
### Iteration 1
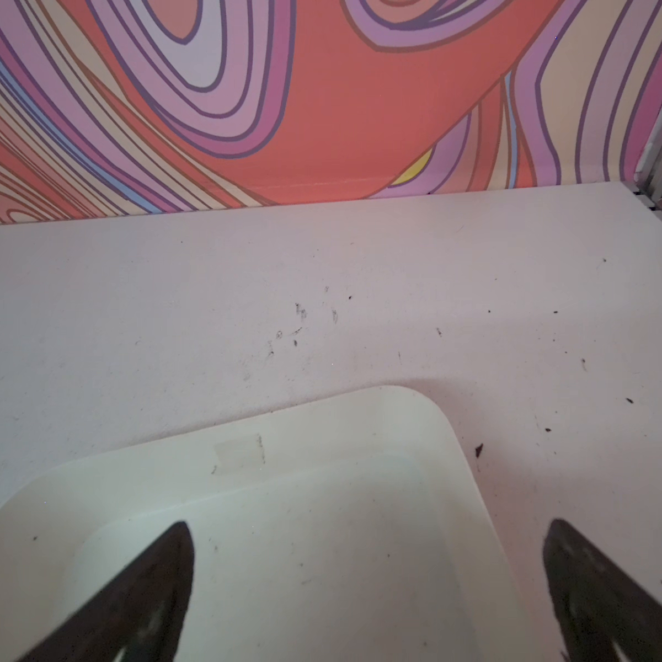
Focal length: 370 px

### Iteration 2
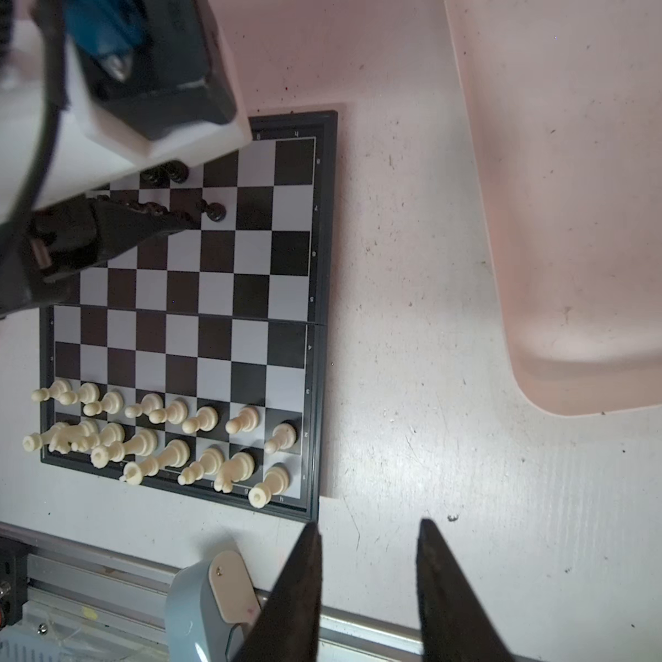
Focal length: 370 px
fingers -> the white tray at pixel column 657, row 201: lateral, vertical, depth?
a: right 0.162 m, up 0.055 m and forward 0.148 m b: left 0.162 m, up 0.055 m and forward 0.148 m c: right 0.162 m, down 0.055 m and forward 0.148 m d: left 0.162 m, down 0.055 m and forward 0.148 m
a
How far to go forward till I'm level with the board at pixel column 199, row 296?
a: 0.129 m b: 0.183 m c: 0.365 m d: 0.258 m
b

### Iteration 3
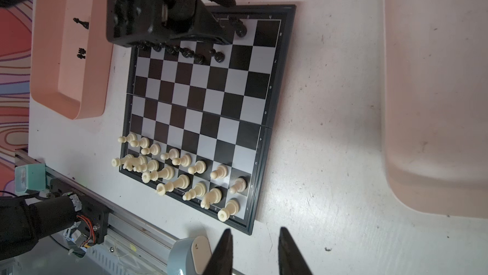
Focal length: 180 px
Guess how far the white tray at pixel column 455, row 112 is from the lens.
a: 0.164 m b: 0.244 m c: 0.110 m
a
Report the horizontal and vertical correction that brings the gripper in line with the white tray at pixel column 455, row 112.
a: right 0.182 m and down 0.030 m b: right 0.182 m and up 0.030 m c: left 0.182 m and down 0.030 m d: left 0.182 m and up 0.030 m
b
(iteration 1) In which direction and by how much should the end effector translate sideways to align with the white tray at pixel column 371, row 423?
Right 0.005 m.

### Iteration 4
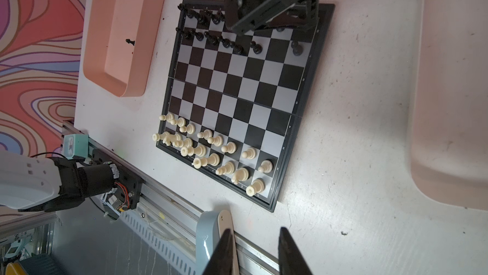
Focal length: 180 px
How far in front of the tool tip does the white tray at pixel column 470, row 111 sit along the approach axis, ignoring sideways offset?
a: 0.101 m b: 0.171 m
a

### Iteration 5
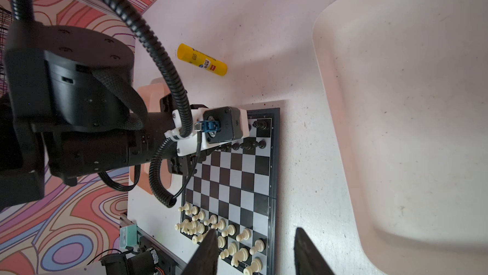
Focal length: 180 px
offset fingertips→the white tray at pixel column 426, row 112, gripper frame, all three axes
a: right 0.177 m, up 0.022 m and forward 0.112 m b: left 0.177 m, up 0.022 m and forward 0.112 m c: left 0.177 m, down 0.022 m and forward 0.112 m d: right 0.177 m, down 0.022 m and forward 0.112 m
a
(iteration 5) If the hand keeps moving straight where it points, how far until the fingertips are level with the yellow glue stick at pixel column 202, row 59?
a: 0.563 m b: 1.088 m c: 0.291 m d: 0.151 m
c
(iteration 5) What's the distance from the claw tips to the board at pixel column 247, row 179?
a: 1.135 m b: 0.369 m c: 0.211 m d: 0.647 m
c
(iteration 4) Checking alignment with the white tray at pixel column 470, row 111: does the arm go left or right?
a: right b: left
a
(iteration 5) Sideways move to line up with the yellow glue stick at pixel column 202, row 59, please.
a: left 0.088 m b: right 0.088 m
a
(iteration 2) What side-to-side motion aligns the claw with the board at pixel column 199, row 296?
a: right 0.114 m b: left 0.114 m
b
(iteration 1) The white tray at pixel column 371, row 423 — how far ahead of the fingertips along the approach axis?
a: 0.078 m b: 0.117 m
a
